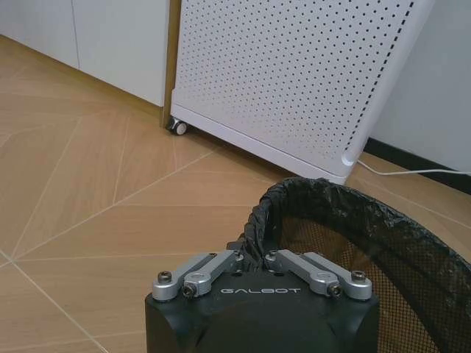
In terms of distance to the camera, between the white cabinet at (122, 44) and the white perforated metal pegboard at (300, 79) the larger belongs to the white cabinet.
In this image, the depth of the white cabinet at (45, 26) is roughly 1.034 metres.
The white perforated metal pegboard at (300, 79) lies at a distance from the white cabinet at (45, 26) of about 0.967 metres.
